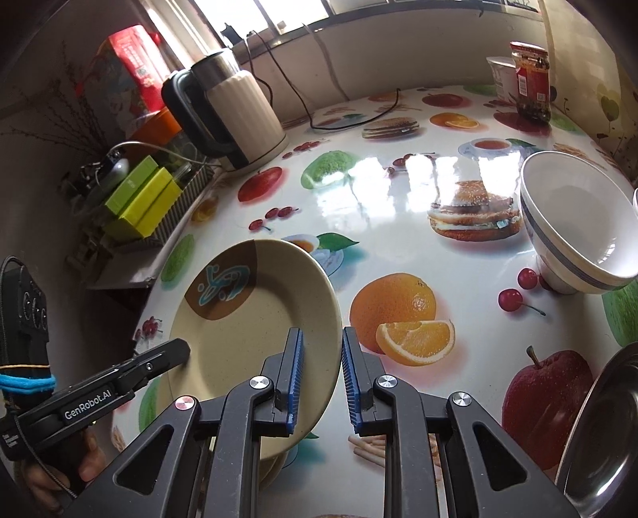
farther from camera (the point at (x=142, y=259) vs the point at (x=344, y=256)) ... the point at (x=142, y=259)
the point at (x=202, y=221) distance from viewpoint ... 38 centimeters
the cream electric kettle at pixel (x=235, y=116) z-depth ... 33 centimeters
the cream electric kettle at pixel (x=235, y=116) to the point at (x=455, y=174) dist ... 35 centimeters
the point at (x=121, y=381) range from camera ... 10 centimeters
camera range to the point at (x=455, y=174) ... 22 centimeters
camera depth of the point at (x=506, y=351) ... 12 centimeters
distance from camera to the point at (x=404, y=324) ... 16 centimeters
